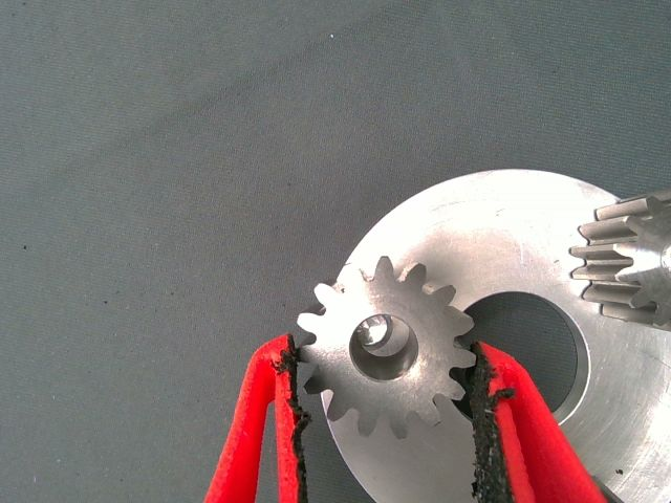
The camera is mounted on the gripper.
Please report the distance between the lens and the disc at column 493, row 241. No need to be exact.
14 cm
Straight-line distance, the point at column 199, row 197 to the disc at column 493, row 241? No need to be exact.
11 cm
Depth of the point at column 250, row 274 from the viewer? No need to be exact.
15 cm
Is the point at column 199, row 197 more distant from the camera than 30 cm? (Y/N)
N
what is distance between the point at column 250, row 274 and the point at column 40, row 343
No need to be exact.
9 cm
What distance is the point at column 22, row 50 from the camera at? No need to be exact.
16 cm
Estimate the distance between the camera and the point at column 517, row 267. No need to be exact.
14 cm
